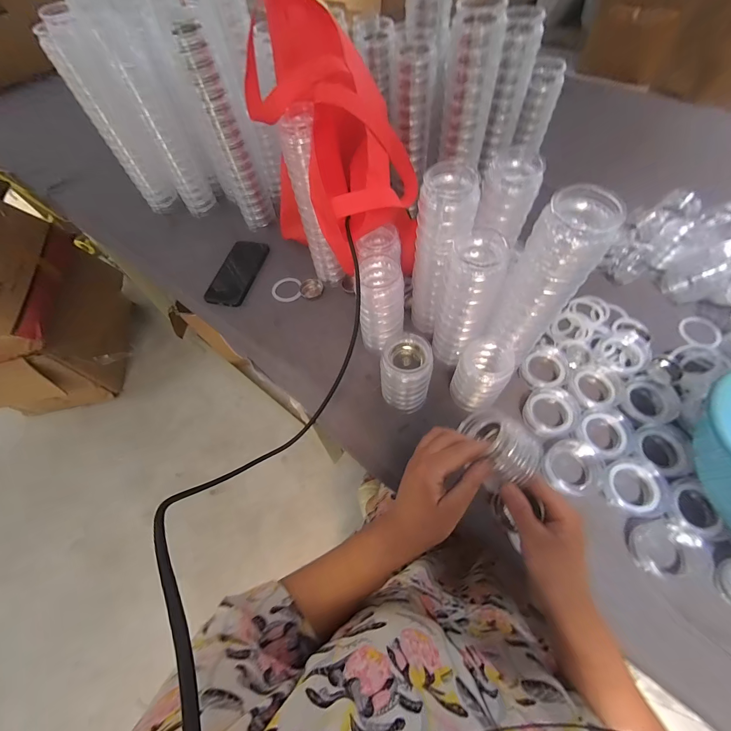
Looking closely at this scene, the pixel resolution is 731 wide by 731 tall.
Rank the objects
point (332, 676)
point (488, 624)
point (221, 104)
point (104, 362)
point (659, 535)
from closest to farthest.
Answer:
point (332, 676), point (488, 624), point (659, 535), point (221, 104), point (104, 362)

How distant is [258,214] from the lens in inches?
27.88

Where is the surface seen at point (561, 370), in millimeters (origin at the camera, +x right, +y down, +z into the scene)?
(297, 8, 496)

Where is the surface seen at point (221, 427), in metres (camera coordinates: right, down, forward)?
(-0.552, 0.235, 1.252)

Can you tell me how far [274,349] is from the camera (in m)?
0.58

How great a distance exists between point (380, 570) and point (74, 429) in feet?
4.91

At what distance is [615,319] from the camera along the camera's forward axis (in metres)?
0.54

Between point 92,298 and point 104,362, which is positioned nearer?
point 104,362

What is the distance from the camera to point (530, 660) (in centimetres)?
27.7

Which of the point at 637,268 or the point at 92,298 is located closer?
the point at 637,268

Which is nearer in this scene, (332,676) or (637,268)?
(332,676)

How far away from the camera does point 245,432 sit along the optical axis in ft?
4.09

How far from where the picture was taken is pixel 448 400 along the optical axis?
1.666 ft

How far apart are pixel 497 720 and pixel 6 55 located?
2.07 meters

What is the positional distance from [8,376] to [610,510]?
1607mm

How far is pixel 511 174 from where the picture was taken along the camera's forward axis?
0.40m

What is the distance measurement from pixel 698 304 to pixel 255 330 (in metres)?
0.76

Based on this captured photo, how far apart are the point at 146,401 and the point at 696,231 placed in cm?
171.6

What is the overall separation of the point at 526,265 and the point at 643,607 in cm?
41.3

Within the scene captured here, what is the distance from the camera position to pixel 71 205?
0.87 m

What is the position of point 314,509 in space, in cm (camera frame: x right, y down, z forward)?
(-17.2, 48.3, 110.0)

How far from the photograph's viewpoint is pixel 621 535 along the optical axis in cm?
40.7

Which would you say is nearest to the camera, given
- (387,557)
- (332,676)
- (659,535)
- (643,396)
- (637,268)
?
(332,676)
